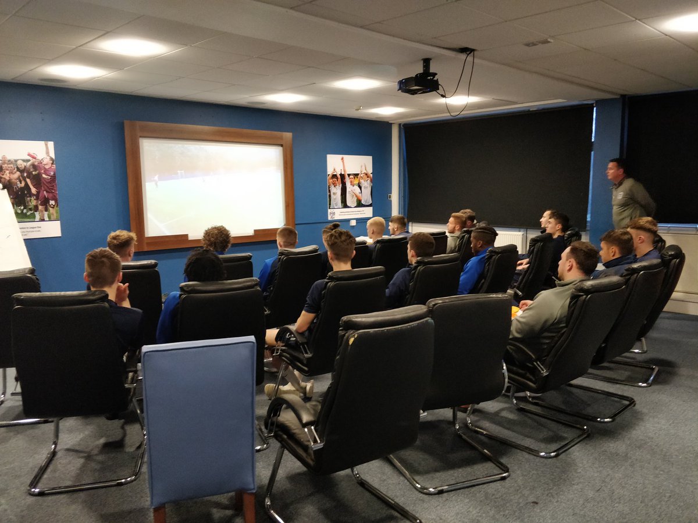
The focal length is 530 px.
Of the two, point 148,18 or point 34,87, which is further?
point 34,87

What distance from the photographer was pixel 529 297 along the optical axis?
17.1 ft

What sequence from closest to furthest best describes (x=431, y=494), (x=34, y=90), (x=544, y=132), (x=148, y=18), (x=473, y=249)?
(x=431, y=494) < (x=148, y=18) < (x=473, y=249) < (x=34, y=90) < (x=544, y=132)

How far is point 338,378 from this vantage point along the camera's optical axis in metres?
1.84

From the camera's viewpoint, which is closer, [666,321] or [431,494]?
[431,494]

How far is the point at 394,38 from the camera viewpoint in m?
4.16

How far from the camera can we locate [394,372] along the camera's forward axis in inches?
76.0

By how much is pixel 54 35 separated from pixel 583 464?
4.52m

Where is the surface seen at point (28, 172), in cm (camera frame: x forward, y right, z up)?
(575, -350, 97)

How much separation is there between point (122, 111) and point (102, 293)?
15.7 ft

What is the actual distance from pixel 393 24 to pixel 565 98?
4.21 m

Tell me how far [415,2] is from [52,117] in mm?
4519

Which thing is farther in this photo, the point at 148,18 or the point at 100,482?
the point at 148,18

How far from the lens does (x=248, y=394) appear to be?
2008mm

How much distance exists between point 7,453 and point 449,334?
2.53 m

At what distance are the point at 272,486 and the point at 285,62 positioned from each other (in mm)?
3793

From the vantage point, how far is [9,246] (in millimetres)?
5273

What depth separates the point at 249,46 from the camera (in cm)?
428

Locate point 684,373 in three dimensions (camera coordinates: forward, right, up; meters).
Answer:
(4.17, 2.65, -0.88)

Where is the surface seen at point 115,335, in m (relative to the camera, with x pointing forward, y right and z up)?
(2.42, -1.07, -0.34)

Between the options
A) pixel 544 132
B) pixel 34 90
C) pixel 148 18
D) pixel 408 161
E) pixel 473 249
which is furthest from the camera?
pixel 408 161

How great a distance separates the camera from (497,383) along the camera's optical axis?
2607 millimetres

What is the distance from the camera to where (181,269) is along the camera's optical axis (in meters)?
7.07
